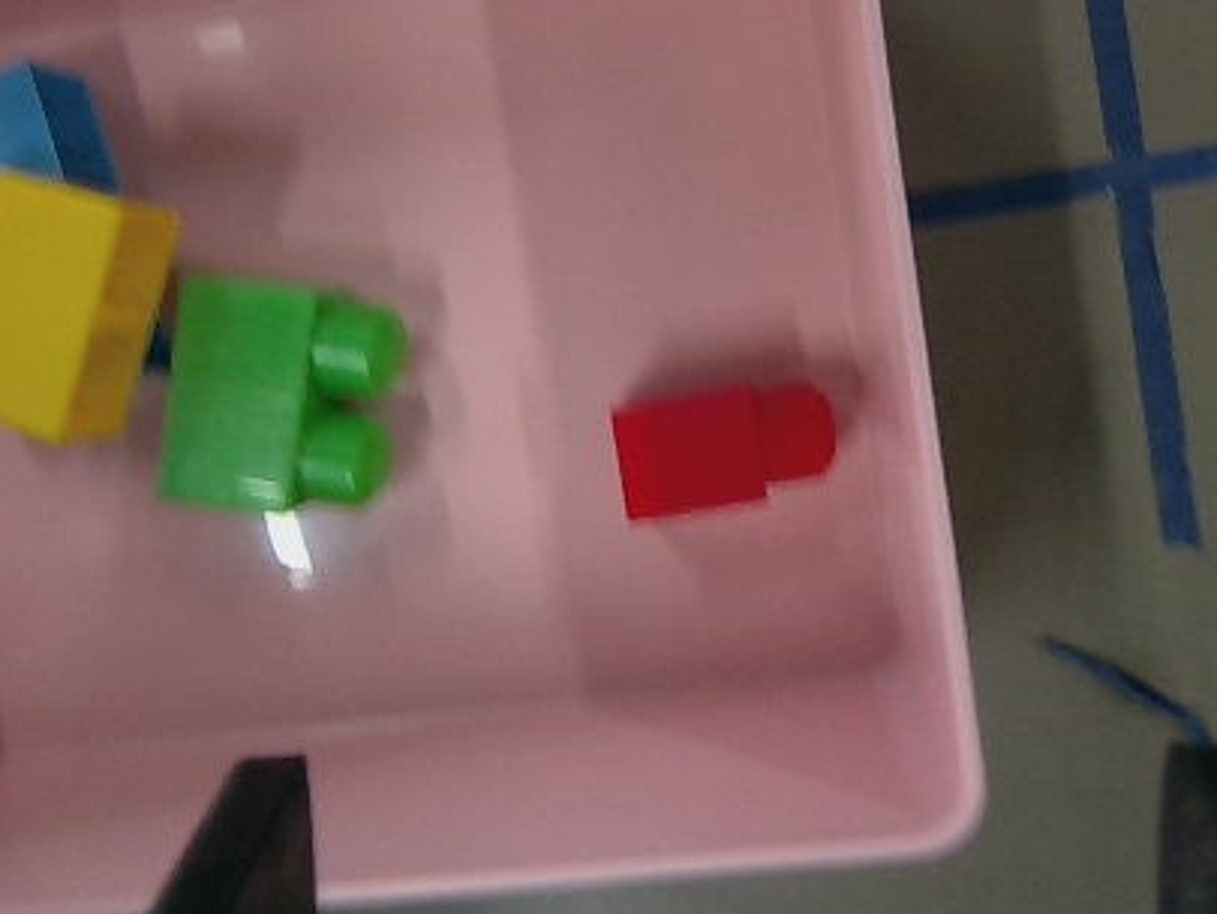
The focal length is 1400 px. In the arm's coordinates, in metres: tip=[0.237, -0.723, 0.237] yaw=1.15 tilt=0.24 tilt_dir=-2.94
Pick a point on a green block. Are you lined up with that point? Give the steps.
Green block: at (268, 356)
Where the gripper would land: (790, 548)
Offset right in the image ~ -0.137 m
Offset up in the image ~ 0.057 m
Image right, in the arm's axes = (cos(yaw), sin(yaw)) = (cos(1.15), sin(1.15)) = (0.408, 0.913)
Image up, in the arm's axes = (-sin(yaw), cos(yaw)) = (-0.913, 0.408)
Move = offset right * image right + offset up * image up = -0.137 * (0.408, 0.913) + 0.057 * (-0.913, 0.408) = (-0.108, -0.102) m
Target = tip + move = (0.237, -0.723) + (-0.108, -0.102) = (0.129, -0.825) m
Length of the move = sqrt((-0.108)**2 + (-0.102)**2) = 0.149 m
Lined up (within 0.02 m)? 0.149 >= 0.02, so no
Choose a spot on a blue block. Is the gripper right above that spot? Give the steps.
Blue block: at (28, 115)
Where the gripper would land: (790, 548)
Offset right in the image ~ -0.207 m
Offset up in the image ~ 0.125 m
Image right, in the arm's axes = (cos(yaw), sin(yaw)) = (cos(1.15), sin(1.15)) = (0.408, 0.913)
Image up, in the arm's axes = (-sin(yaw), cos(yaw)) = (-0.913, 0.408)
Move = offset right * image right + offset up * image up = -0.207 * (0.408, 0.913) + 0.125 * (-0.913, 0.408) = (-0.199, -0.138) m
Target = tip + move = (0.237, -0.723) + (-0.199, -0.138) = (0.038, -0.861) m
Length of the move = sqrt((-0.199)**2 + (-0.138)**2) = 0.242 m
Lined up (within 0.02 m)? 0.242 >= 0.02, so no
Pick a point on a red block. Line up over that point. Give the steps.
Red block: at (695, 452)
Where the gripper would land: (790, 548)
Offset right in the image ~ -0.023 m
Offset up in the image ~ 0.029 m
Image right, in the arm's axes = (cos(yaw), sin(yaw)) = (cos(1.15), sin(1.15)) = (0.408, 0.913)
Image up, in the arm's axes = (-sin(yaw), cos(yaw)) = (-0.913, 0.408)
Move = offset right * image right + offset up * image up = -0.023 * (0.408, 0.913) + 0.029 * (-0.913, 0.408) = (-0.036, -0.009) m
Target = tip + move = (0.237, -0.723) + (-0.036, -0.009) = (0.201, -0.732) m
Length of the move = sqrt((-0.036)**2 + (-0.009)**2) = 0.037 m
Already lined up (within 0.02 m)? 0.037 >= 0.02, so no
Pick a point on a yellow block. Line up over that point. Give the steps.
Yellow block: at (28, 347)
Where the gripper would land: (790, 548)
Offset right in the image ~ -0.189 m
Offset up in the image ~ 0.060 m
Image right, in the arm's axes = (cos(yaw), sin(yaw)) = (cos(1.15), sin(1.15)) = (0.408, 0.913)
Image up, in the arm's axes = (-sin(yaw), cos(yaw)) = (-0.913, 0.408)
Move = offset right * image right + offset up * image up = -0.189 * (0.408, 0.913) + 0.060 * (-0.913, 0.408) = (-0.132, -0.148) m
Target = tip + move = (0.237, -0.723) + (-0.132, -0.148) = (0.105, -0.871) m
Length of the move = sqrt((-0.132)**2 + (-0.148)**2) = 0.198 m
Already lined up (within 0.02 m)? 0.198 >= 0.02, so no
